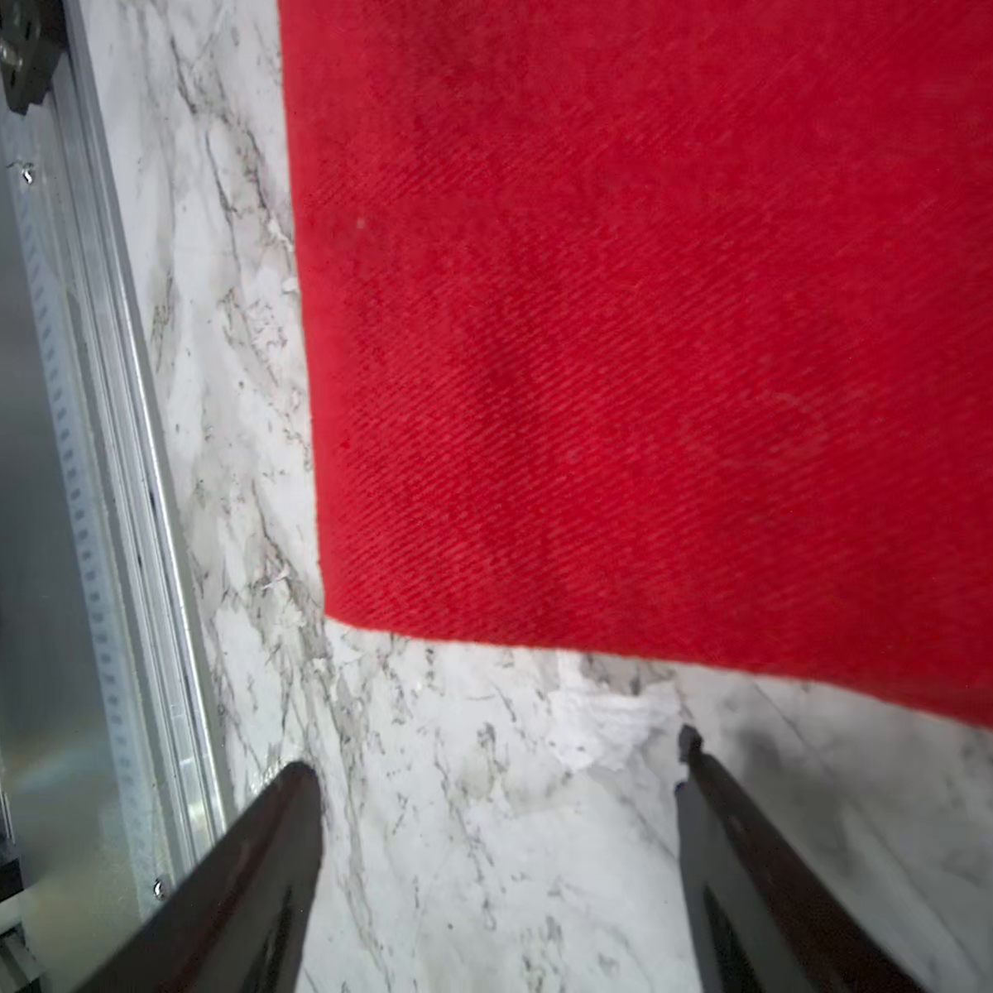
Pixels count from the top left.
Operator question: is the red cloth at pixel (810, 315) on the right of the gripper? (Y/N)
Y
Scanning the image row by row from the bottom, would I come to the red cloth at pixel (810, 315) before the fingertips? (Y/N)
N
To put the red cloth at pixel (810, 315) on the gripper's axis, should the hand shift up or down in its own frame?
up
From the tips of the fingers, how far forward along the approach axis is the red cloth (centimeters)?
1.5 cm
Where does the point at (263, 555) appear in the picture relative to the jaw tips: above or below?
above
